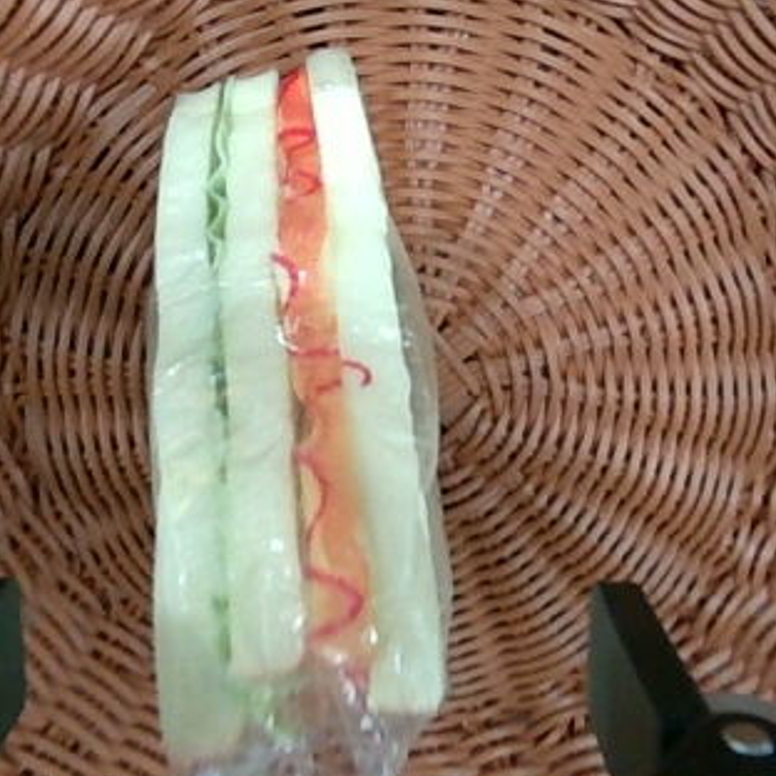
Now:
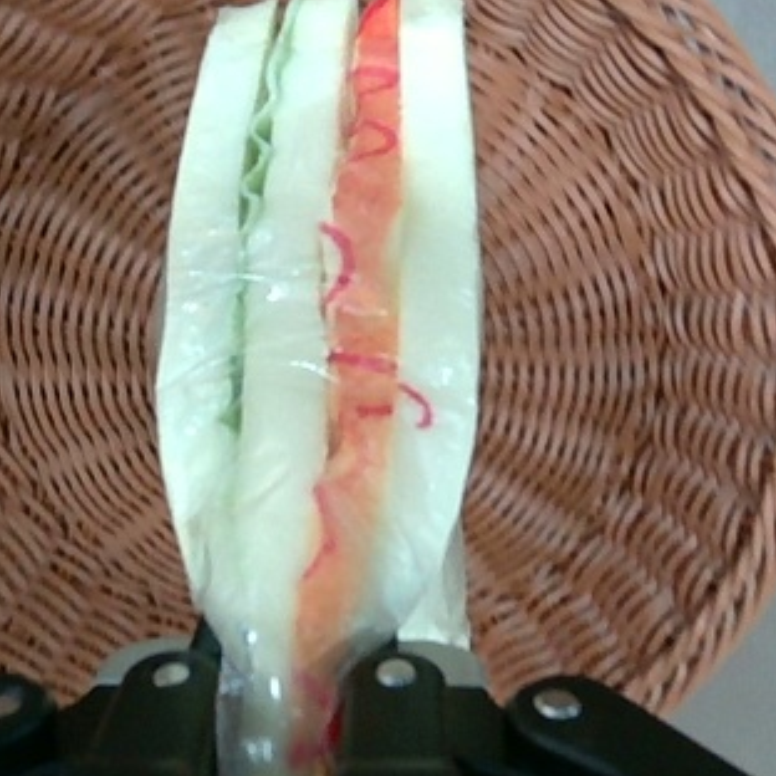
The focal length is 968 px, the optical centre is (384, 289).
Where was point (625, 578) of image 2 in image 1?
[772, 625]
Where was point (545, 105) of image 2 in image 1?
[657, 82]
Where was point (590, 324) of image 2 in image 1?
[715, 330]
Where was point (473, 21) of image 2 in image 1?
out of view
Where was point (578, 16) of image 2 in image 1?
out of view
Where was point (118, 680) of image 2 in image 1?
on the gripper
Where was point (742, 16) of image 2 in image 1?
out of view
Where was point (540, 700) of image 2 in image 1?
on the gripper
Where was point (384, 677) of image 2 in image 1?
on the gripper
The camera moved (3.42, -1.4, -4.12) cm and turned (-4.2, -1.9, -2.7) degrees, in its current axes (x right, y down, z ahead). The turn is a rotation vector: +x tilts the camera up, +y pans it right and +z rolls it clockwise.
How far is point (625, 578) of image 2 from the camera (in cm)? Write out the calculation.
Same point in image 1: (772, 625)
Lens distortion: small
Without the rotation = (772, 625) rotated by (4.2, 1.9, 2.7) degrees = (786, 570)
Disparity in x = 786 - 625 = 161 px
Pixels from centre = 786 - 384 = 402 px
Depth = (focal length · move right - pixels from centre · move ahead) / disparity = (968 · 3.42 - 402 · (-4.12)) / 161 = (3310.56 - (-1656.24)) / 161 = 4966.8 / 161 = 30.8 cm
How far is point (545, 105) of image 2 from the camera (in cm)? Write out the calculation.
Same point in image 1: (657, 82)
Lens distortion: small
Without the rotation = (657, 82) rotated by (4.2, 1.9, 2.7) degrees = (709, 18)
Disparity in x = 709 - 545 = 164 px
Pixels from centre = 709 - 384 = 325 px
Depth = (focal length · move right - pixels from centre · move ahead) / disparity = (968 · 3.42 - 325 · (-4.12)) / 164 = (3310.56 - (-1339)) / 164 = 4649.56 / 164 = 28.4 cm
